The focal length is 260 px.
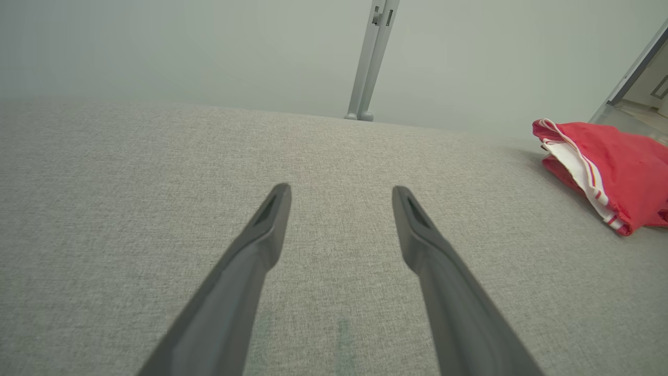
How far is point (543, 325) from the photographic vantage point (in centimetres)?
17.1

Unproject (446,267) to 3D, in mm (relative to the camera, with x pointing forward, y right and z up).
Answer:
(67, 30, -24)

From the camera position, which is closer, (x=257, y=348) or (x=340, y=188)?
(x=257, y=348)

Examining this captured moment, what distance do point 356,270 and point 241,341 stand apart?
0.397 ft

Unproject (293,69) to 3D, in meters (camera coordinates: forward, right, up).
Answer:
(0.601, -0.094, 0.258)

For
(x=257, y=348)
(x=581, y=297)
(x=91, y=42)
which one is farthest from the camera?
(x=91, y=42)

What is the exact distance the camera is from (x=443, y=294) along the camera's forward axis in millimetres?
62

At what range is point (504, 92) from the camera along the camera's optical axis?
2.541 ft

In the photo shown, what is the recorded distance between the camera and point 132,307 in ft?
0.44

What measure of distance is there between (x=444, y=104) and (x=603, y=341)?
0.69 m

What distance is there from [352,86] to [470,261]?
0.55 m

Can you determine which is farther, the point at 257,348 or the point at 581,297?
the point at 581,297

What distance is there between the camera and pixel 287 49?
0.57 metres

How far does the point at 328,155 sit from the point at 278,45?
41.2cm

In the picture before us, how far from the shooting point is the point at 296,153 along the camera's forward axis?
27.2 centimetres

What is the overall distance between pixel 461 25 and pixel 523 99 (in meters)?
0.37

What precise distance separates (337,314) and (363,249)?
0.05m

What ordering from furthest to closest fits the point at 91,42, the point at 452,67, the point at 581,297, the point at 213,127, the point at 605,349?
the point at 452,67 → the point at 91,42 → the point at 213,127 → the point at 581,297 → the point at 605,349

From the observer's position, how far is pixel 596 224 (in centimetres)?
27.9

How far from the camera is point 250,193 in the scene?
8.39 inches

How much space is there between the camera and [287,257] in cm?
17.4

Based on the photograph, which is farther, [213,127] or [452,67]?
[452,67]

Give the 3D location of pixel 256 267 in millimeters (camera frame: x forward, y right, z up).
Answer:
(73, -22, -26)
